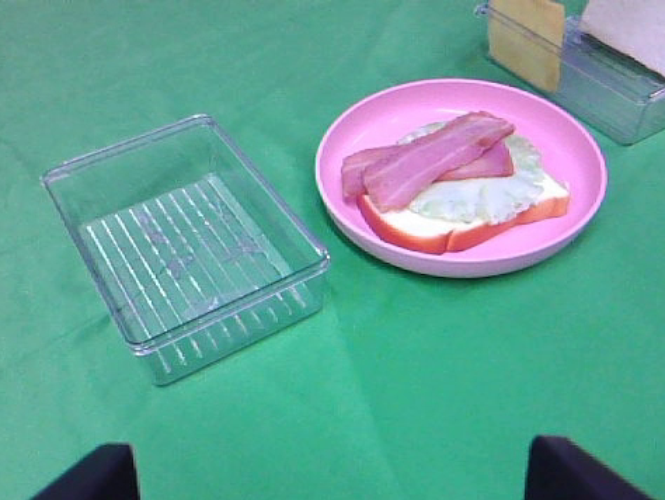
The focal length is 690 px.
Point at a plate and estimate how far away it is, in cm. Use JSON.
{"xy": [382, 118], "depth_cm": 57.2}
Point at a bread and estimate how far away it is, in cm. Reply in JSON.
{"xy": [654, 31], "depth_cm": 60.7}
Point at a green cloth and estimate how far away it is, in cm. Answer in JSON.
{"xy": [333, 474], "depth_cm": 38.7}
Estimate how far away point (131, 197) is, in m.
0.540
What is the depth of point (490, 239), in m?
0.491
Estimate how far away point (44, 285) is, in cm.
49.1
